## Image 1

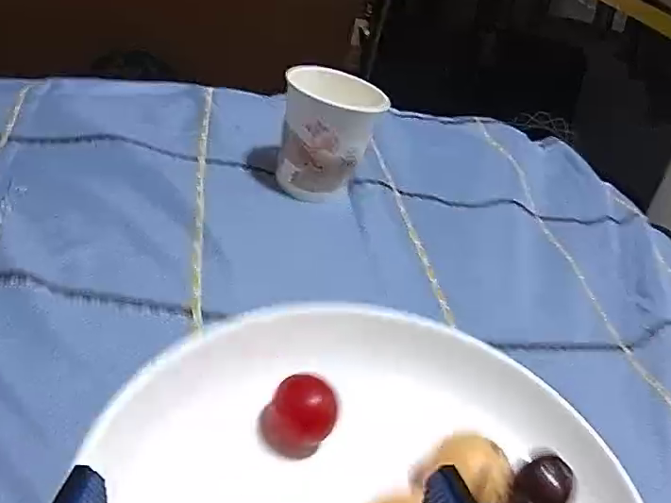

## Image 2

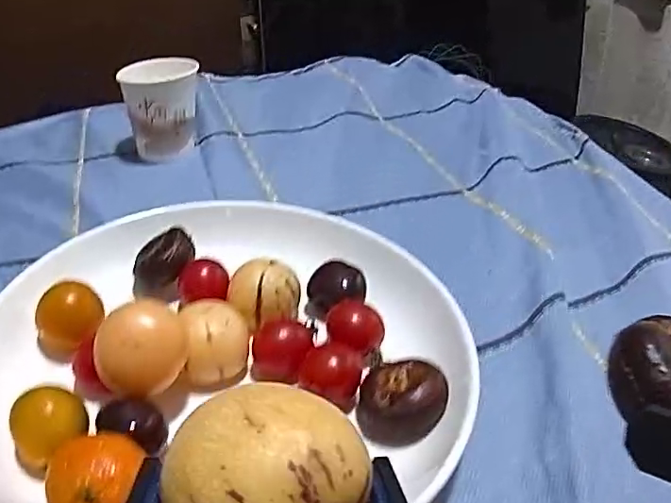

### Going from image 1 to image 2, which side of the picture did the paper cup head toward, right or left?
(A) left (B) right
A

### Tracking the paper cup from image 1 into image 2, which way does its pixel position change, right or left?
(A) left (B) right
A

